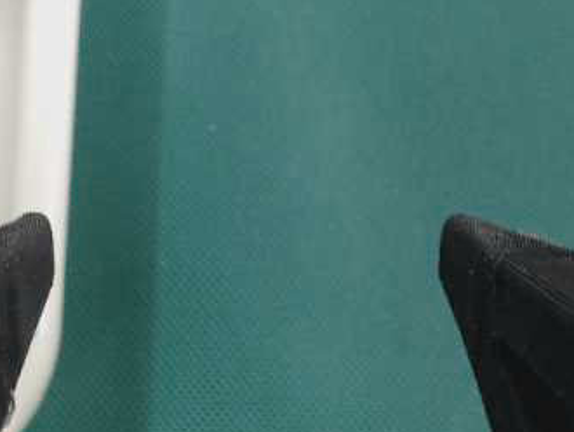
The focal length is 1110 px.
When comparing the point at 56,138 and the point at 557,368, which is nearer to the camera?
the point at 557,368

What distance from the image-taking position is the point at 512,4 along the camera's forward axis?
0.821 feet

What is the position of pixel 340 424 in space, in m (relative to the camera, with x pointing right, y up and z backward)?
(0.011, -0.043, -0.232)

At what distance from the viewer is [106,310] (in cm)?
23.4

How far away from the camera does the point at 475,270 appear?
0.490 feet

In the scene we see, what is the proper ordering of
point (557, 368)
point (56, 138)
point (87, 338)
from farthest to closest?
point (87, 338) > point (56, 138) > point (557, 368)

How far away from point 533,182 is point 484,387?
0.10 meters

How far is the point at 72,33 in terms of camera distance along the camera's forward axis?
0.20 m

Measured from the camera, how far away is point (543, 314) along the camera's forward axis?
0.12m

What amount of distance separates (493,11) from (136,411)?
11.8 centimetres

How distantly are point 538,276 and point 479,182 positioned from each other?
0.370ft

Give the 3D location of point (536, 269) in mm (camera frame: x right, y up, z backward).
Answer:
(30, -6, -134)

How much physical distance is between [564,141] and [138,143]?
93mm

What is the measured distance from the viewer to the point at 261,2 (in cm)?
24.8

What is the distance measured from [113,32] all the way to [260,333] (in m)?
0.07

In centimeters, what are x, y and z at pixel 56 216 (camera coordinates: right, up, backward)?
(-4.2, 0.0, -19.8)

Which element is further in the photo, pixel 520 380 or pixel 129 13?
pixel 129 13

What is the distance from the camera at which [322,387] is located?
0.23 metres

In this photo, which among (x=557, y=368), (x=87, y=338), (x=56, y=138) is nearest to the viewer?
(x=557, y=368)

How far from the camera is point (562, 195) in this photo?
243 millimetres

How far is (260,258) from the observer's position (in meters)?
0.24

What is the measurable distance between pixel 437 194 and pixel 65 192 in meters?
0.08

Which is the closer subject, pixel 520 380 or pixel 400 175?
pixel 520 380
